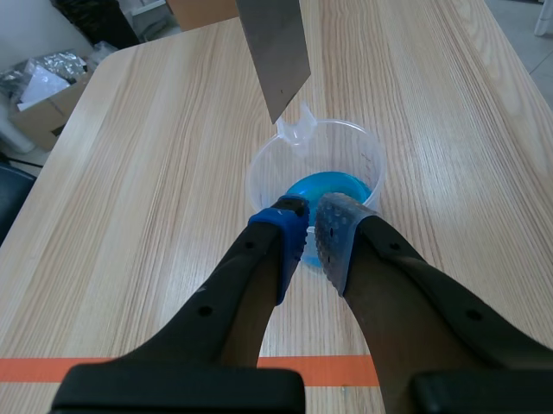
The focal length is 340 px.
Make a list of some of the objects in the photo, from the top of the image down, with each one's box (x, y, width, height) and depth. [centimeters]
- clear plastic bag: [86, 41, 32, 30]; 201.2 cm
- clear plastic bag: [25, 50, 61, 34]; 189.5 cm
- clear plastic bag: [0, 61, 31, 38]; 183.6 cm
- cardboard box: [9, 73, 82, 77]; 179.6 cm
- clear plastic cup: [246, 104, 139, 162]; 26.4 cm
- black chair: [0, 162, 35, 83]; 44.2 cm
- blue liquid: [287, 172, 85, 54]; 27.2 cm

